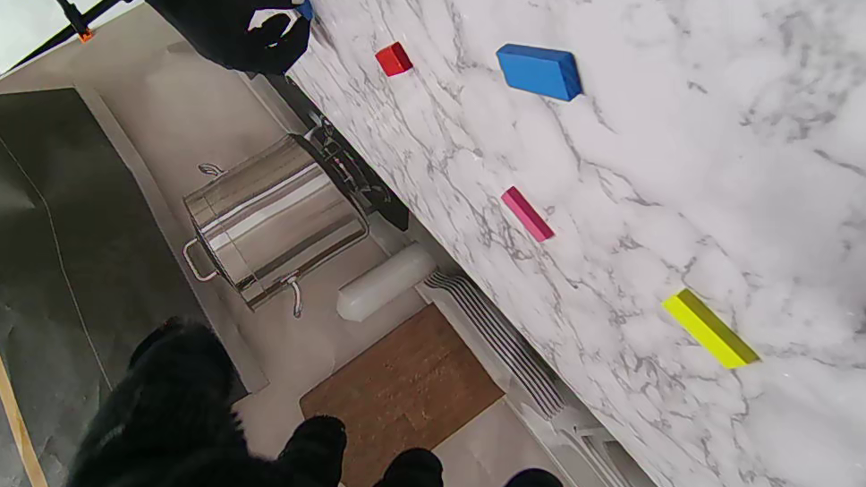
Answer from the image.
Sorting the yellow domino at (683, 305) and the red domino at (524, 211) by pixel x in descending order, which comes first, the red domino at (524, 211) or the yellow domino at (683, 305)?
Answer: The yellow domino
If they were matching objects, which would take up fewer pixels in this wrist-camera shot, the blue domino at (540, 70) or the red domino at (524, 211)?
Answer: The red domino
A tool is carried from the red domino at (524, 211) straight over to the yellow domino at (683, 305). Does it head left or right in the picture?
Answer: Right
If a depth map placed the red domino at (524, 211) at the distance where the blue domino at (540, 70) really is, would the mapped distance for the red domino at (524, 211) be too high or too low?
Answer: Too low
